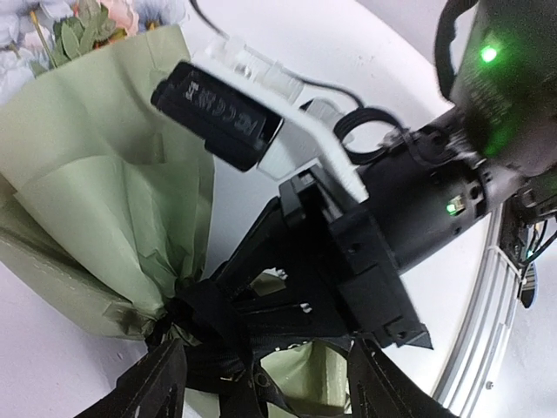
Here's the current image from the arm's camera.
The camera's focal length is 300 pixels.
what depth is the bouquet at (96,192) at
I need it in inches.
Roughly 5.6 in.

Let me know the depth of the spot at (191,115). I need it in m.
0.110 m, roughly.

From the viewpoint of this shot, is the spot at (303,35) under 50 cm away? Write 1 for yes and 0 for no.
1

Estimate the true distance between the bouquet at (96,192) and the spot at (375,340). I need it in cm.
My estimate is 15.4 cm.

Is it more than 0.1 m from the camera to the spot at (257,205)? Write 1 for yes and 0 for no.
1

